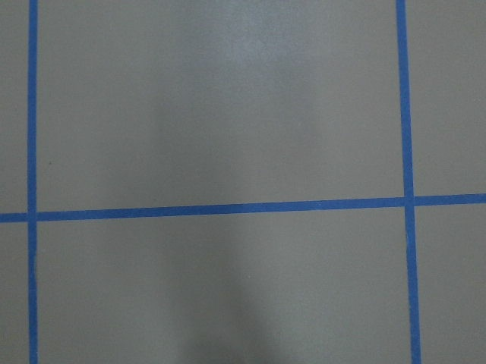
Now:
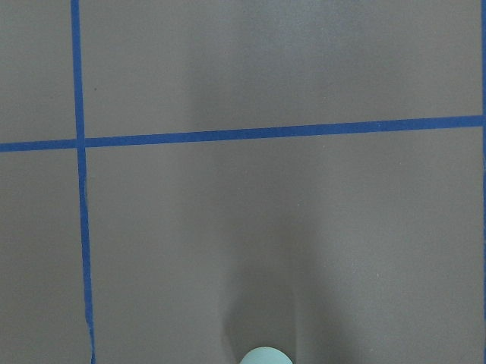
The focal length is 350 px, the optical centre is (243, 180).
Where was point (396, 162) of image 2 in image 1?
[335, 237]
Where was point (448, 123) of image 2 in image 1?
[376, 204]
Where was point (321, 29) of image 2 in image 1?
[268, 118]
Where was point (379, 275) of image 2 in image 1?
[323, 341]
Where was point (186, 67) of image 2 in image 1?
[143, 146]
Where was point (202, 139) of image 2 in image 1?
[157, 215]
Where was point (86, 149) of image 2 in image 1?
[38, 223]
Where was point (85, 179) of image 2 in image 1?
[35, 253]
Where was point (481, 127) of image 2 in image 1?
[403, 207]
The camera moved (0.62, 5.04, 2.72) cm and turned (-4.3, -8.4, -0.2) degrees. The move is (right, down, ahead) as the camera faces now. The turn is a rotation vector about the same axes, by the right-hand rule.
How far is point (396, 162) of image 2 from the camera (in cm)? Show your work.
Same point in image 1: (335, 237)
Lens distortion: small
With the camera's turn undone = (335, 237) rotated by (4.3, 8.4, 0.2) degrees = (391, 213)
Parallax in y = 213 - 162 = 51 px
Pixels from centre = 213 - 180 = 33 px
Depth = (focal length * move down - pixels from centre * move ahead) / parallax = (350 * 5.04 - 33 * 2.72) / 51 = (1764 - 89.76) / 51 = 1674.24 / 51 = 32.8 cm
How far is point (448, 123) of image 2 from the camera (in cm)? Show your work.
Same point in image 1: (376, 204)
Lens distortion: small
With the camera's turn undone = (376, 204) rotated by (4.3, 8.4, 0.2) degrees = (438, 179)
Parallax in y = 179 - 123 = 56 px
Pixels from centre = 179 - 180 = -1 px
Depth = (focal length * move down - pixels from centre * move ahead) / parallax = (350 * 5.04 - (-1) * 2.72) / 56 = (1764 - (-2.72)) / 56 = 1766.72 / 56 = 31.5 cm
